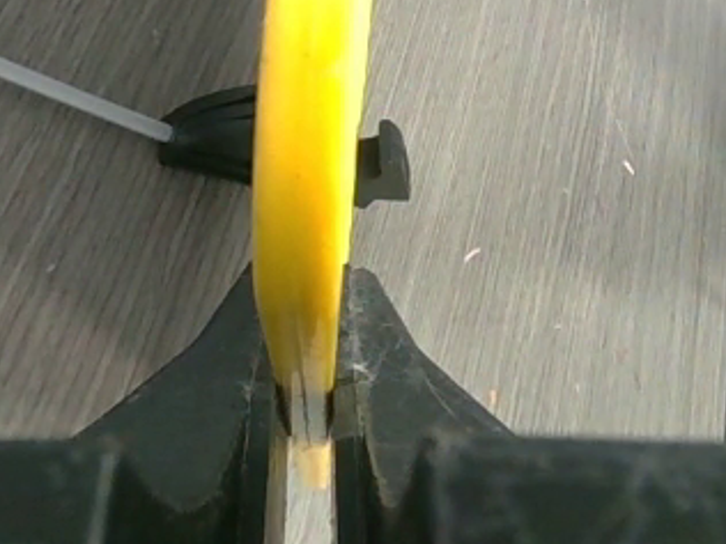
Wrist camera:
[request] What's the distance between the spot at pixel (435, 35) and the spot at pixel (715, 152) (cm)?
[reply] 21.2
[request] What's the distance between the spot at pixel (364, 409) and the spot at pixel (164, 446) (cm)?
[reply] 2.0
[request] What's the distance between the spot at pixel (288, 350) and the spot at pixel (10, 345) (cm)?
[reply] 15.3
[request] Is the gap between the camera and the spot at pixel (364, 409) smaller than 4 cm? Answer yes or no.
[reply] no
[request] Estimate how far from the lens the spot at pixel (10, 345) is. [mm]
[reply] 222
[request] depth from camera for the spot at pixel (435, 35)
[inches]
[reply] 13.9
